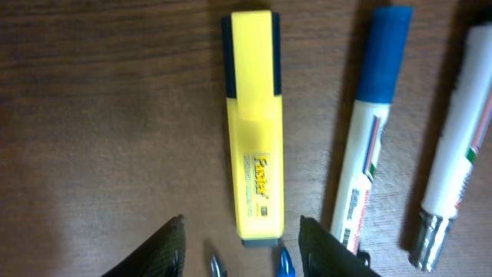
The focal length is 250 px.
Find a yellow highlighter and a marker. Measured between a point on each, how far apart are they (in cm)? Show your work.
Yellow highlighter: pixel (250, 27), depth: about 9.7 cm
Marker: pixel (392, 18), depth: about 10.0 cm
Gap in the image plane: about 5.8 cm
Depth gap = 10.0 - 9.7 = 0.3 cm
Total distance = sqrt(gap in the image plane^2 + depth gap^2) = sqrt(5.8^2 + 0.3^2) = 5.8 cm
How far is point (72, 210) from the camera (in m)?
0.142
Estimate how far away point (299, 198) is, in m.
0.142
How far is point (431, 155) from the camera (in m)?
0.135
